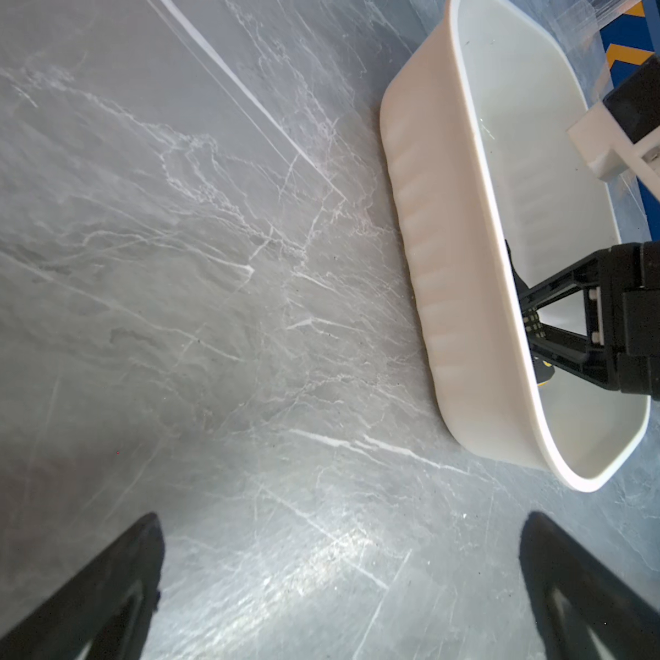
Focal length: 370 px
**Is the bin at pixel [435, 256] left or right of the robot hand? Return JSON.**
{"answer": "right"}

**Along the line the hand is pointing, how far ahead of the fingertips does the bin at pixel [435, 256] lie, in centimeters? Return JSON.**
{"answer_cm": 12}

